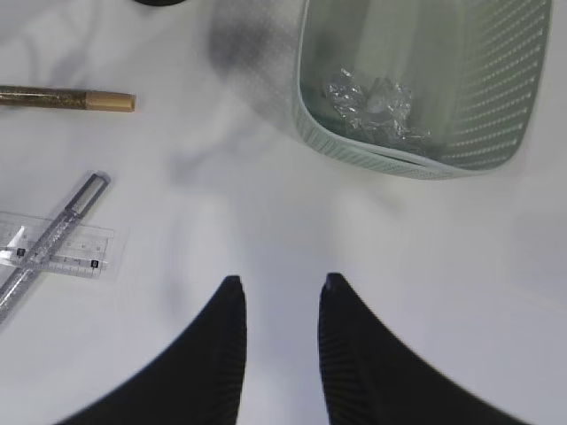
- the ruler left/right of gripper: Left
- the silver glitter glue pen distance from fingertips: 0.259 metres
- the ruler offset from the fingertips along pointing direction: 0.172 metres
